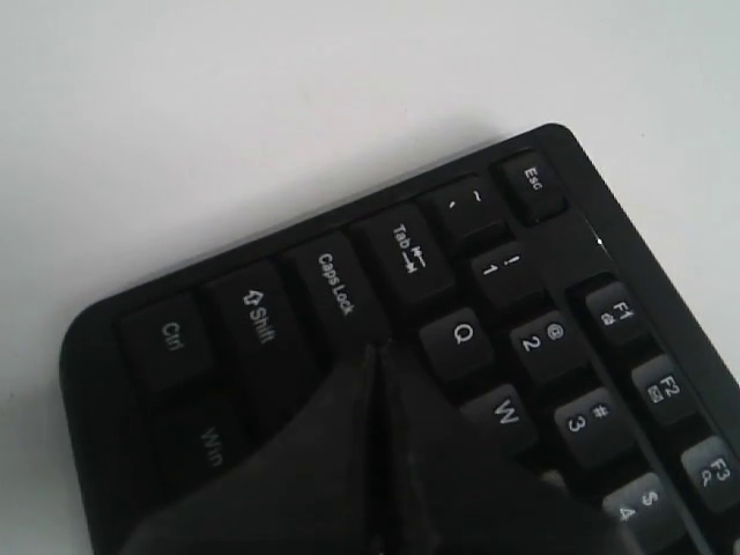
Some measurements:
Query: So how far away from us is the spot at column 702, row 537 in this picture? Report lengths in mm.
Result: 118 millimetres or so.
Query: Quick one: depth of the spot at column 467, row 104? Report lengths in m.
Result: The depth is 0.176 metres.
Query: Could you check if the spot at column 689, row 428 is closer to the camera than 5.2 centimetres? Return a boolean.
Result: False
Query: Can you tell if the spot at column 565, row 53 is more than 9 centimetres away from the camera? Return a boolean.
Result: True
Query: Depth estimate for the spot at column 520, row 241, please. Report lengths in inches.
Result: 5.5 inches from the camera.
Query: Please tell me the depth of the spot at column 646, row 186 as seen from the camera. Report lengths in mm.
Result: Maybe 173 millimetres.
